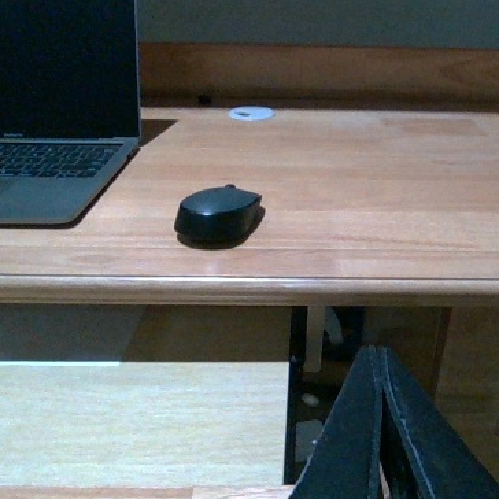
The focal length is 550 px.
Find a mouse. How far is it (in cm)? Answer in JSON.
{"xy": [218, 213], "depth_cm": 42.6}
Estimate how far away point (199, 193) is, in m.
0.457
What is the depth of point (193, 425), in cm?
37.3
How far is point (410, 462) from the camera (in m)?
0.073
